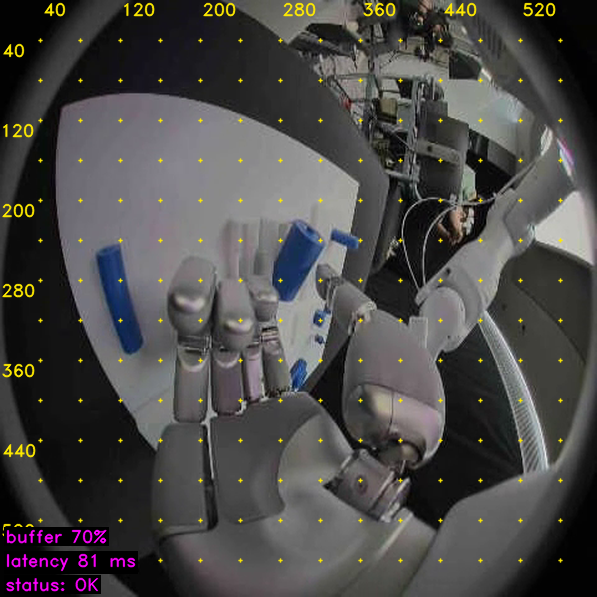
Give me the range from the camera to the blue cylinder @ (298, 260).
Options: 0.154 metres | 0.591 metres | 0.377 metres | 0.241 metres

0.154 metres

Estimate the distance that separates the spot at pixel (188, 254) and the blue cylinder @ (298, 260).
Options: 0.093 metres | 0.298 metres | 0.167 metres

0.093 metres

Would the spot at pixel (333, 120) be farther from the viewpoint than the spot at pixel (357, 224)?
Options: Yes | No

No

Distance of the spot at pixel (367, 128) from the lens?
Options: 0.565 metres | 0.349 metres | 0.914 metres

0.914 metres

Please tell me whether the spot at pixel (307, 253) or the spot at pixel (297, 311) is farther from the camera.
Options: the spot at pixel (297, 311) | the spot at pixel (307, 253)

the spot at pixel (297, 311)

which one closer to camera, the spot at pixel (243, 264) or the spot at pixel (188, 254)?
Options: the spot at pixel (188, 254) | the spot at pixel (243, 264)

the spot at pixel (188, 254)

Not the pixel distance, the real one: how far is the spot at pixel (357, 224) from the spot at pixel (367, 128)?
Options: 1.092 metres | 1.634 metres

1.092 metres

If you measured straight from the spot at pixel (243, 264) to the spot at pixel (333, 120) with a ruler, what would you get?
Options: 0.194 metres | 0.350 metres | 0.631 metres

0.194 metres

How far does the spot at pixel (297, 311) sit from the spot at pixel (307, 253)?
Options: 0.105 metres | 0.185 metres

0.105 metres

